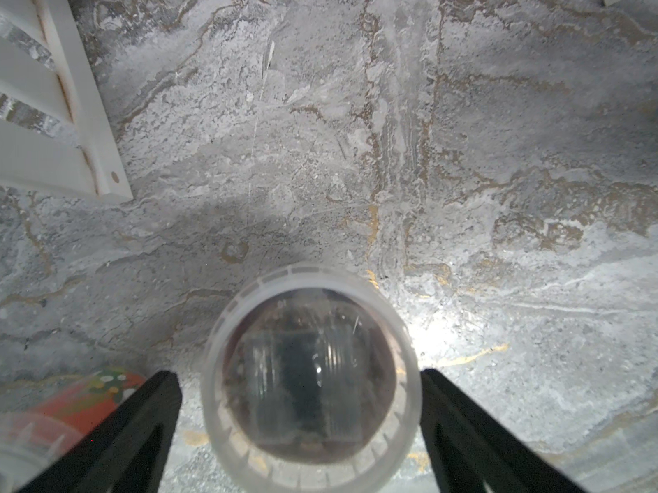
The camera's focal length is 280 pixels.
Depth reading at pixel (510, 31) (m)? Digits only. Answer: 0.155
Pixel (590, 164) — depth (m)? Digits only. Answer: 0.164
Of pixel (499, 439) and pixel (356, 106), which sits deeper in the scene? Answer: pixel (356, 106)
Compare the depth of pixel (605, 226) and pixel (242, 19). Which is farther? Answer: pixel (605, 226)
